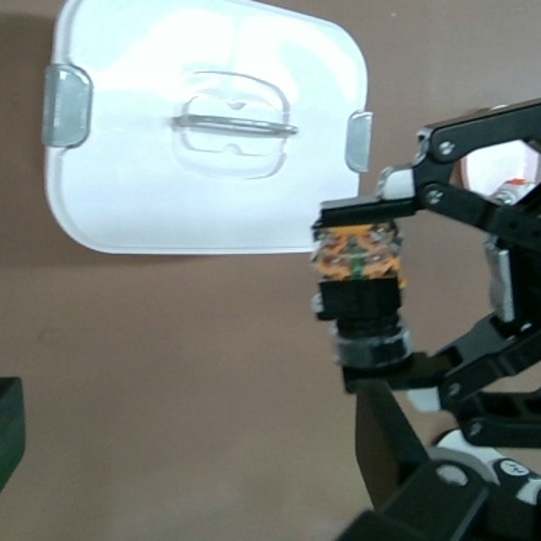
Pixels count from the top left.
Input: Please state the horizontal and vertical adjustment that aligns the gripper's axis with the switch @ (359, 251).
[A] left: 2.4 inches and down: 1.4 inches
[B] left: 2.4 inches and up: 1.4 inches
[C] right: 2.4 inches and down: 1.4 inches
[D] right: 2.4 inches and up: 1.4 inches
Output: D
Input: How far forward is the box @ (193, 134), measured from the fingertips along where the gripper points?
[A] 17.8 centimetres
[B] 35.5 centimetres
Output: B
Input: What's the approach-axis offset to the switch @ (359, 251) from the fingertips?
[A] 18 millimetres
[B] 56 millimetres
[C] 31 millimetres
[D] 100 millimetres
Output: B
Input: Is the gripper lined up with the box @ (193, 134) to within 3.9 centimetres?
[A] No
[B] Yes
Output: A
